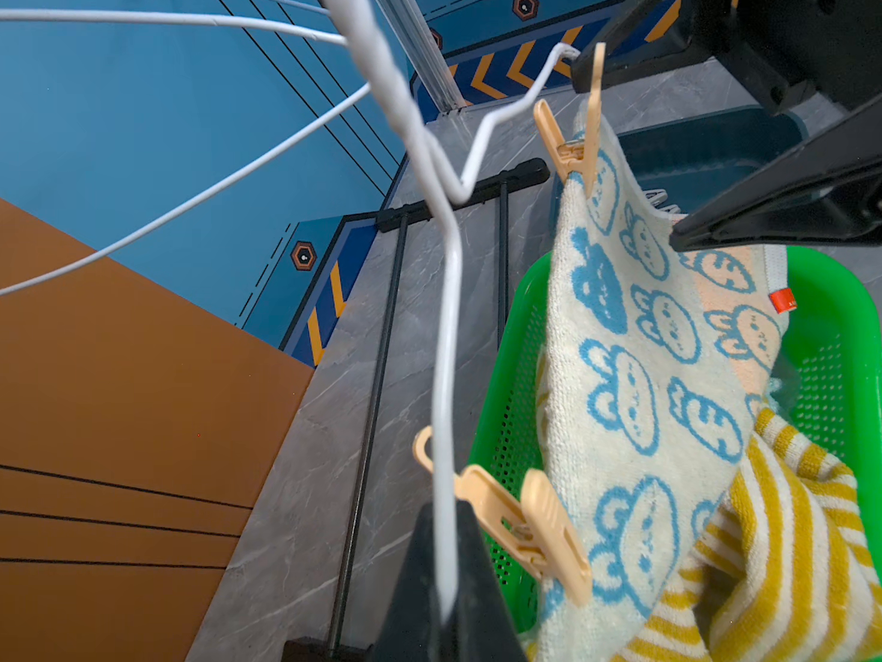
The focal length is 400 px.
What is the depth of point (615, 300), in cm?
21.5
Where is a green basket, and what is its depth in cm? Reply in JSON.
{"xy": [831, 344], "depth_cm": 29.9}
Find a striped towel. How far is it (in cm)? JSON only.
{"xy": [775, 590], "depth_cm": 21.1}
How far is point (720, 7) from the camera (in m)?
0.19
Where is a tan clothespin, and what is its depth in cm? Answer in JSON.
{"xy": [531, 528], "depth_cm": 11.8}
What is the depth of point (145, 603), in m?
0.48
